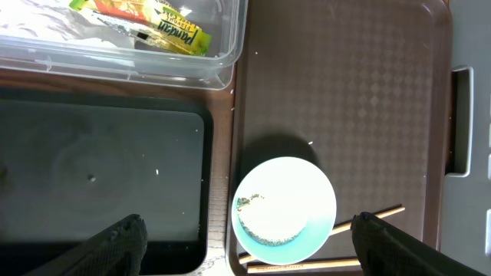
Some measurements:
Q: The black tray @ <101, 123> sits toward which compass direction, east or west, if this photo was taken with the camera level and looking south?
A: east
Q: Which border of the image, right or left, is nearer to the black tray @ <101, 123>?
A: left
